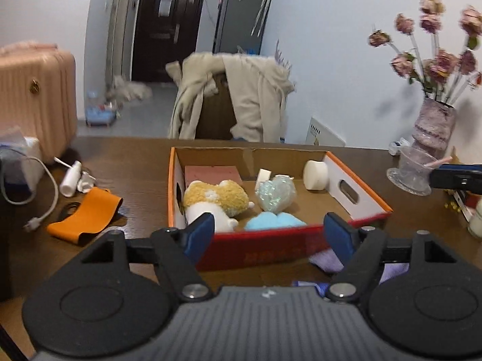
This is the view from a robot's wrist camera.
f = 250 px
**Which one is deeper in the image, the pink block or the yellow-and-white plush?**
the pink block

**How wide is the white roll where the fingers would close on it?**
approx. 0.05 m

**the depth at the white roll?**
approx. 0.49 m

